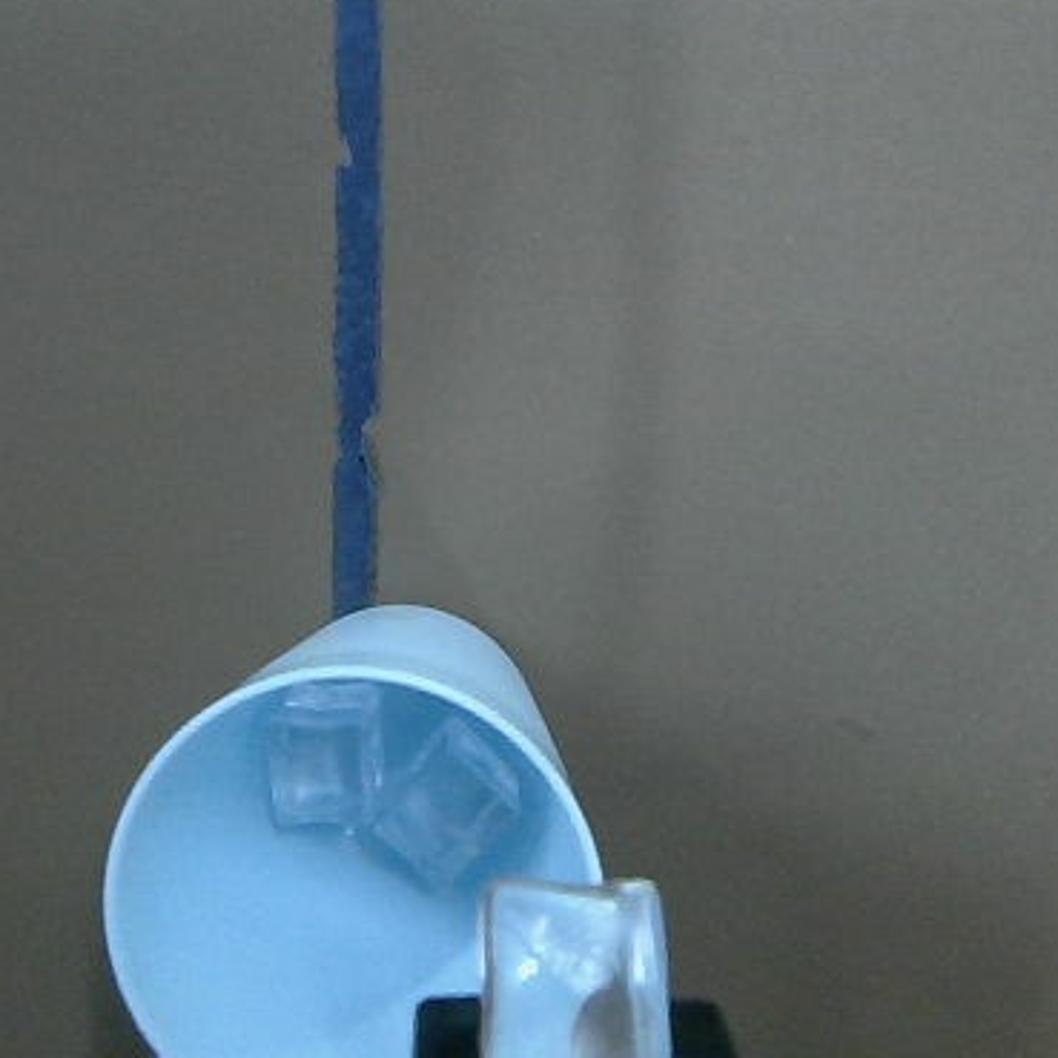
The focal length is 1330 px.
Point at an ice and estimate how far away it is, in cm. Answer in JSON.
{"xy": [577, 959], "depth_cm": 14.3}
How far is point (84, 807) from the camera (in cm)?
29.2
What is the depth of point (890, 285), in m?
0.27
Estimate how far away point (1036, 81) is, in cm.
26.8
